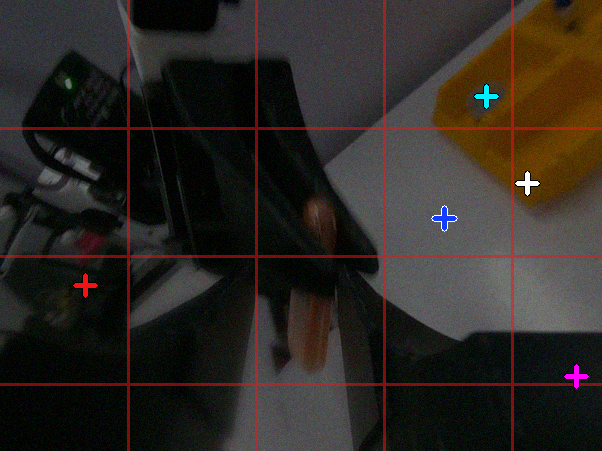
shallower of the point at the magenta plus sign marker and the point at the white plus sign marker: the point at the magenta plus sign marker
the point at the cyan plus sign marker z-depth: 57 centimeters
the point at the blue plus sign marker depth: 57 centimeters
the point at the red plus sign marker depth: 240 centimeters
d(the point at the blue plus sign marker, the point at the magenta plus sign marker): 57 centimeters
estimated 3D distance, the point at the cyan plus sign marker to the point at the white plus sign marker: 18 centimeters
